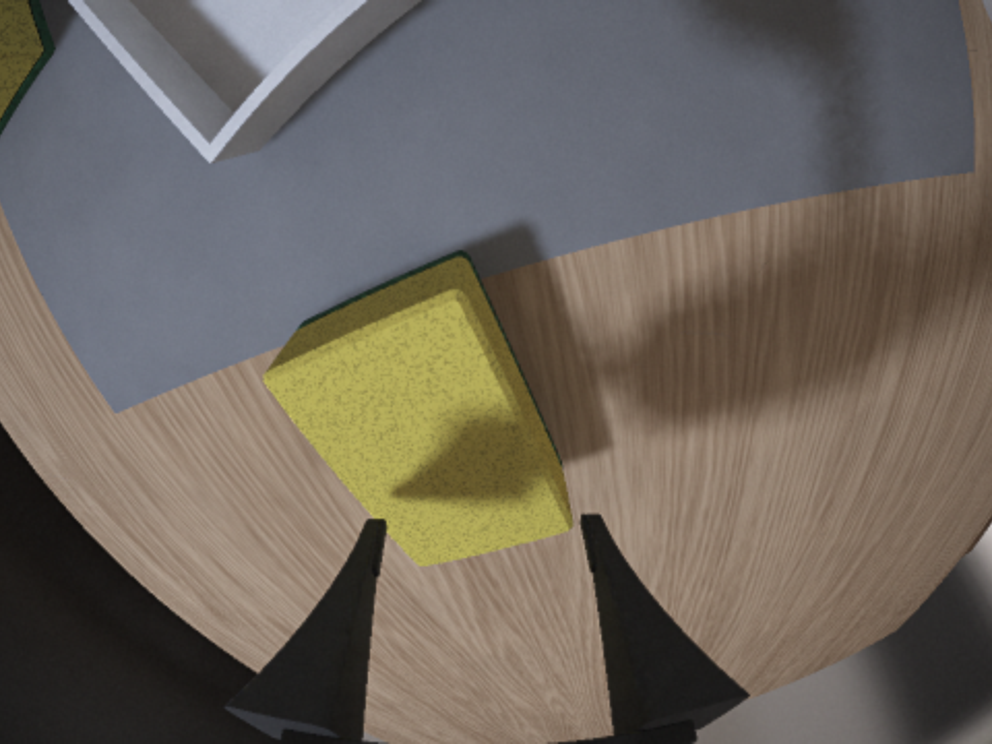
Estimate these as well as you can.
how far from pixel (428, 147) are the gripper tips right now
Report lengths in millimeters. around 113 millimeters
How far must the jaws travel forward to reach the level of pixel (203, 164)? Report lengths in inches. around 2 inches
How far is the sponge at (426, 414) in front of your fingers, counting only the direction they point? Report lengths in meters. around 0.01 meters
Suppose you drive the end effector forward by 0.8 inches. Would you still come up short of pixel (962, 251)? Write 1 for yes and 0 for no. 1
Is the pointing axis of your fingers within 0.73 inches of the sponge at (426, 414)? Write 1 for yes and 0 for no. 0
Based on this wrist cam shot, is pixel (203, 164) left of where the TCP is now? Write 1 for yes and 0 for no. 1
